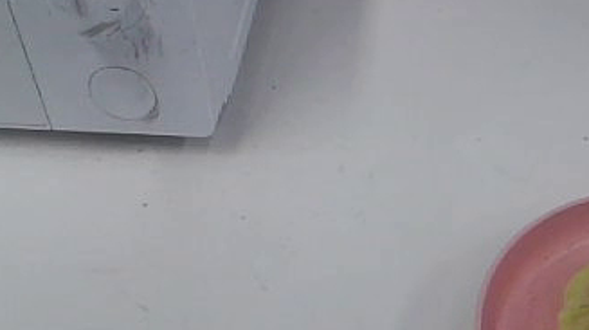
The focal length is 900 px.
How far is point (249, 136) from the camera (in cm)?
54.9
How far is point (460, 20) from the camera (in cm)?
64.2
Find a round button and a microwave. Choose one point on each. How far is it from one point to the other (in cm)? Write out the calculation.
Round button: at (121, 92), depth: about 49.8 cm
Microwave: at (49, 2), depth: about 45.8 cm
Difference across the image: about 4.4 cm
Depth difference = 49.8 - 45.8 = 4.0 cm
Straight-line distance = sqrt(difference across the image^2 + depth difference^2) = sqrt(4.4^2 + 4.0^2) = 5.9 cm
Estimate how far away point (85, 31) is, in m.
0.449
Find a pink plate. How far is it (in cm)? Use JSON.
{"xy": [528, 276], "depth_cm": 45.7}
